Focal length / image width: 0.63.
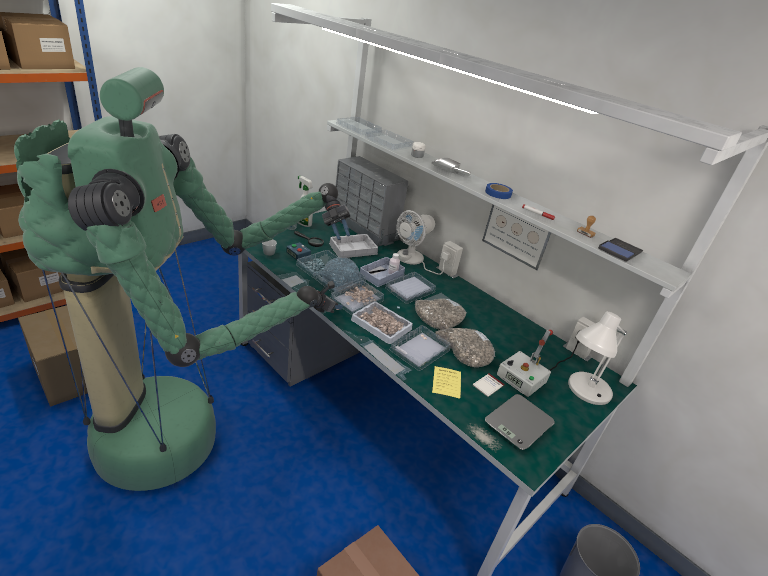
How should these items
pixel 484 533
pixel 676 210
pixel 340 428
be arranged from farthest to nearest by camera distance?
pixel 340 428 → pixel 484 533 → pixel 676 210

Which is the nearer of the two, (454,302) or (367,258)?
(454,302)

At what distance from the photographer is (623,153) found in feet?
6.095

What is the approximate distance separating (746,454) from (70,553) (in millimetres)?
2583

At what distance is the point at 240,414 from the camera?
2565mm

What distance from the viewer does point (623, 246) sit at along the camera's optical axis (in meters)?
1.825

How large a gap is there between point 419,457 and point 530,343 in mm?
834

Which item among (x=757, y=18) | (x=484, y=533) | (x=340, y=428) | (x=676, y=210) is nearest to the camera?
(x=757, y=18)

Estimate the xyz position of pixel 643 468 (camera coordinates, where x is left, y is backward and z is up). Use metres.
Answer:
(-1.139, -2.174, -0.792)

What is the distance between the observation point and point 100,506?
206.1 centimetres

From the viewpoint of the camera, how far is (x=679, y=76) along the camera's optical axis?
65.35 inches

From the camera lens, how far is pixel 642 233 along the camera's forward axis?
6.206ft

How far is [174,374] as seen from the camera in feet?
8.953

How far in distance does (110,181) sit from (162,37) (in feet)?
7.096

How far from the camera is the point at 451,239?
8.512ft

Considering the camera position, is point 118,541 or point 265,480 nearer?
point 118,541

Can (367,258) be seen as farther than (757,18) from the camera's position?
Yes

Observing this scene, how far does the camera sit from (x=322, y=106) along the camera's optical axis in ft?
9.967

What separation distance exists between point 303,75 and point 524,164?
5.391 ft

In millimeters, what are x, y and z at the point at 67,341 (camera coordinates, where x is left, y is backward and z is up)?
(1536, -2404, -260)

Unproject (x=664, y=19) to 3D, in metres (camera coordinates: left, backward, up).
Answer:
(-0.931, -1.644, 0.891)

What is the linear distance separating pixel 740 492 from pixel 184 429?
2270 mm

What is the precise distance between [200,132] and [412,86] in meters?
1.790
